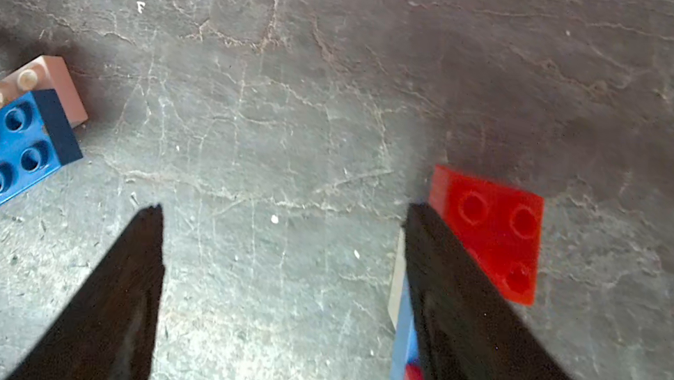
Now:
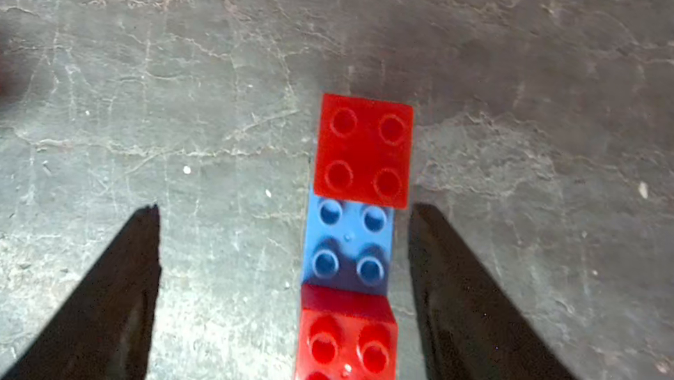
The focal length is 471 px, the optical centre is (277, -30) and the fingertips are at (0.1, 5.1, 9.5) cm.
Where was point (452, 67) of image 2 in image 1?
[556, 145]
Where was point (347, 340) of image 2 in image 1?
out of view
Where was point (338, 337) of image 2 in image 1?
out of view
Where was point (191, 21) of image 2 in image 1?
[287, 66]
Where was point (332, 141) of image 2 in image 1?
[459, 225]
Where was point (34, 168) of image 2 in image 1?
[121, 198]
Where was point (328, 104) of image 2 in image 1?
[448, 182]
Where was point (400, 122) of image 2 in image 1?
[533, 215]
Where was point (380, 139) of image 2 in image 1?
[512, 232]
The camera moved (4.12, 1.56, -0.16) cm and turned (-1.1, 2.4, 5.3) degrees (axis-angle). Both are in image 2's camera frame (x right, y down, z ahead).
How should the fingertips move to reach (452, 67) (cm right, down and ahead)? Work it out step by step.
Same point in image 1: (556, 145)
Lens distortion: small
With the camera's turn undone = (556, 145) rotated by (1.1, -2.4, -5.3) degrees = (542, 106)
Shift in x = 542 - 452 = 90 px
Pixels from centre = 542 - 277 = 265 px
Depth = (focal length * move right - pixels from centre * move ahead) / shift = (471 * 4.12 - 265 * (-0.16)) / 90 = (1940.52 - (-42.4)) / 90 = 1982.92 / 90 = 22.0 cm
Right of the camera ≈ 8.2 cm
Down from the camera ≈ 4.2 cm
From the fingertips = (right, down, depth) - fingertips = (8.2, 4.2, 22.0) - (0.1, 5.1, 9.5) = (8.1, -0.9, 12.5) cm
Between the fingers? no
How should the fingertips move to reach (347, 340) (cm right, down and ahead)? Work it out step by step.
Same point in image 1: out of view, so can't triangulate
Depth by eye ≈ 15.2 cm
Right of the camera ≈ 2.3 cm
Down from the camera ≈ 11.1 cm
From the fingertips = (right, down, depth) - fingertips = (2.3, 11.1, 15.2) - (0.1, 5.1, 9.5) = (2.2, 6.0, 5.7) cm
Between the fingers? no
